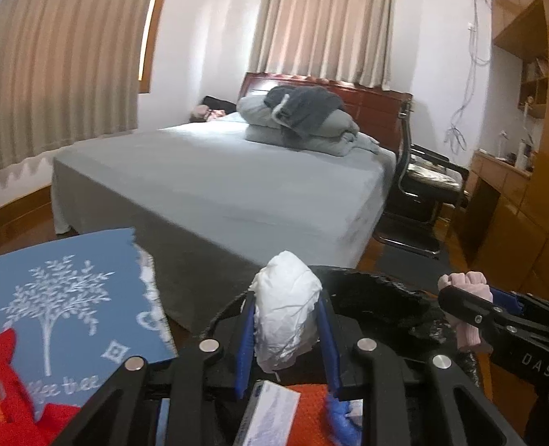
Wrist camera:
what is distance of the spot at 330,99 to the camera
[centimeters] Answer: That's 134.8 cm.
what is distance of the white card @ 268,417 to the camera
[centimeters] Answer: That's 22.0 cm.
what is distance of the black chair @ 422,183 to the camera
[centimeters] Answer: That's 127.9 cm.
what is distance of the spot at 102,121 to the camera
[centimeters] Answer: That's 163.5 cm.
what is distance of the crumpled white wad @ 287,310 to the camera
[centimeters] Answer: That's 9.9 cm.
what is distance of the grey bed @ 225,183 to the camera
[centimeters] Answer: That's 78.1 cm.
